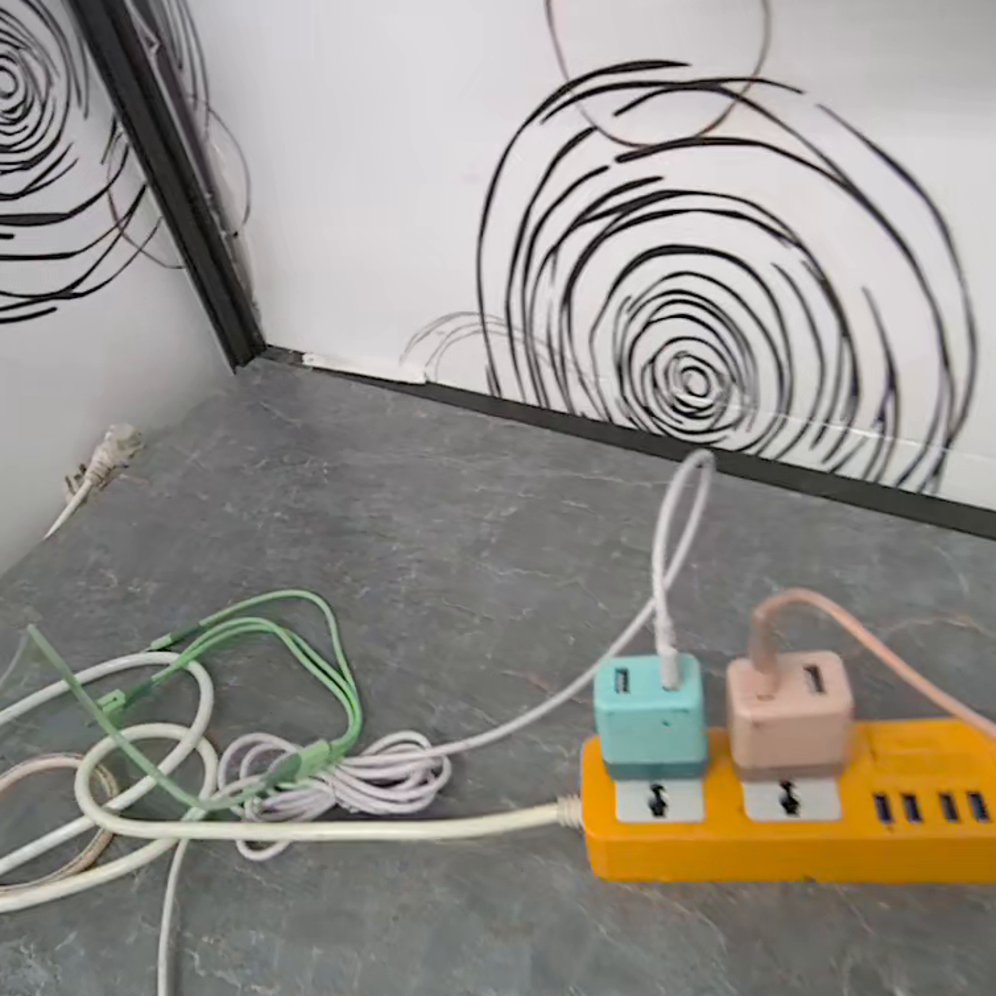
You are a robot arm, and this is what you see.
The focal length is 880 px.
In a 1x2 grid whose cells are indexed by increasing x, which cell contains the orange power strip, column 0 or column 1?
column 1

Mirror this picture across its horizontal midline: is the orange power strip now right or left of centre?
right

